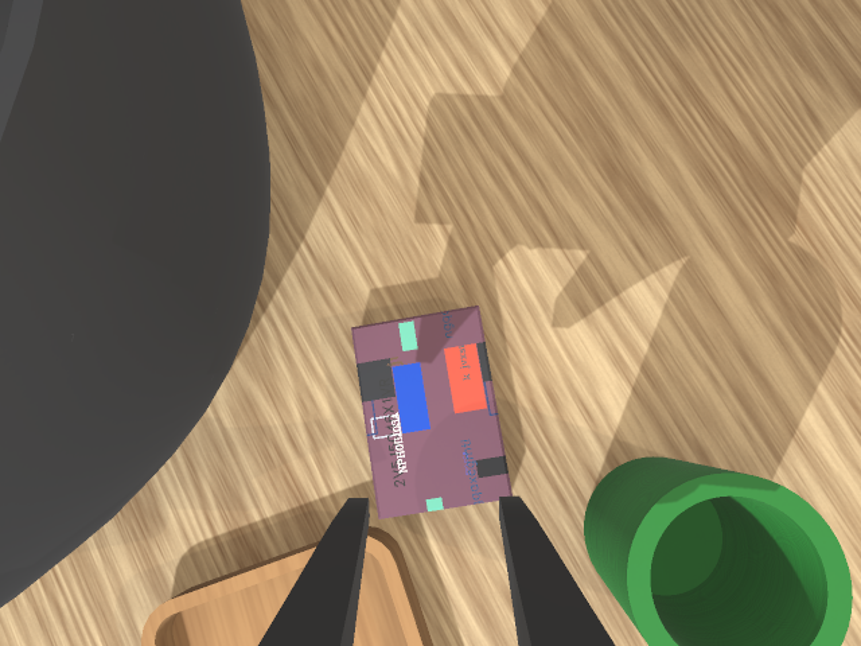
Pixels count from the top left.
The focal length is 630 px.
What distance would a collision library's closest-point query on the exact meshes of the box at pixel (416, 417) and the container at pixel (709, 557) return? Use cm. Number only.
2.3

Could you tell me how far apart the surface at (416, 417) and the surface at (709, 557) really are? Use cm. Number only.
9.4

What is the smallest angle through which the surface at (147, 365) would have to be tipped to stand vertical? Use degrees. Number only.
7

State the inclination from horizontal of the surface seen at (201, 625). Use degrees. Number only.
0

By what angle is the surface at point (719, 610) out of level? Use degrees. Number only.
90

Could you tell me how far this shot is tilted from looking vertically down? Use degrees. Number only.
10

